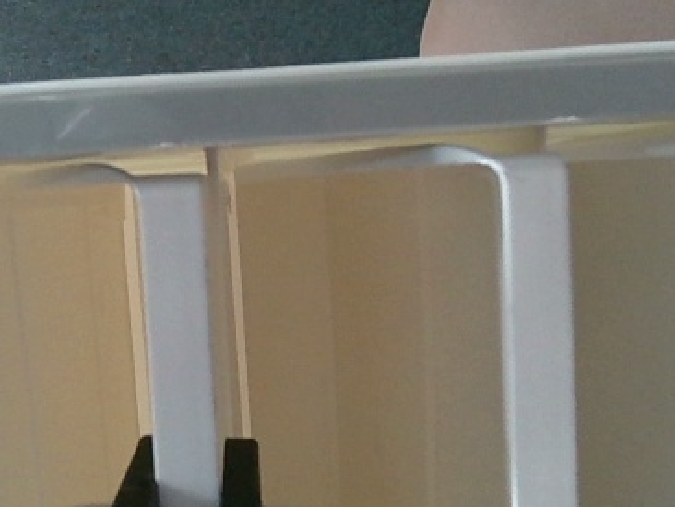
Pixel (6, 209) closer than pixel (222, 295)? Format: JSON
Answer: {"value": false}
Estimate the camera's range to the white handle bar at (183, 319). Use cm. Format: JSON
Answer: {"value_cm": 12.7}
distance from camera to pixel (544, 72) in cm? Format: JSON
Answer: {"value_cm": 12.5}
Which of pixel (249, 111) and pixel (50, 413) is the camera farther from? Format: JSON
Answer: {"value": "pixel (50, 413)"}
Pixel (513, 469) — depth in cm? Format: JSON
Answer: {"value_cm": 14.0}
How far off is pixel (559, 247) from whoever took this picture in cm? Format: JSON
Answer: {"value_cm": 13.6}
How far apart are pixel (222, 295) and the white handle bar at (183, 319) in real space, point to point in cm? Format: JSON
Answer: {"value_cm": 0.9}
